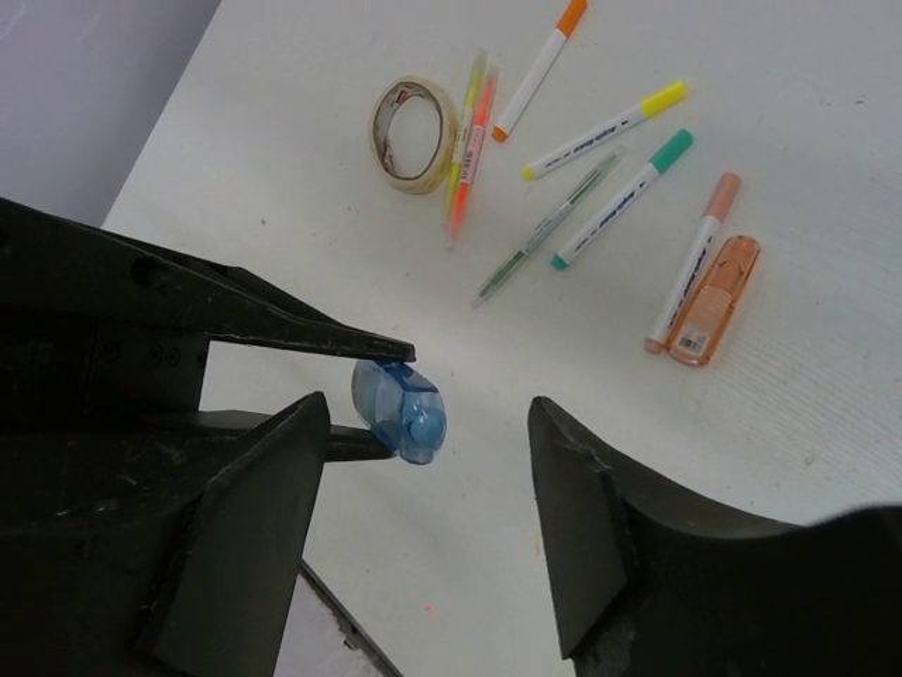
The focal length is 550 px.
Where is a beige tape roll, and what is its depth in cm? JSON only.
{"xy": [402, 90], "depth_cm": 47.9}
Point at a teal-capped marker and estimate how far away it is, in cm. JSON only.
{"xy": [671, 151], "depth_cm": 36.8}
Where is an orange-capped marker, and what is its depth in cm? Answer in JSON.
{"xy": [505, 127], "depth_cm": 43.1}
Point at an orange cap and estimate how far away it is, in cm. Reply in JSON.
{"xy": [565, 28], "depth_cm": 42.1}
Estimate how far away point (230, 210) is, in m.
0.573
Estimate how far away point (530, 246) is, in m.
0.405
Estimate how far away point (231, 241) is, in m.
0.564
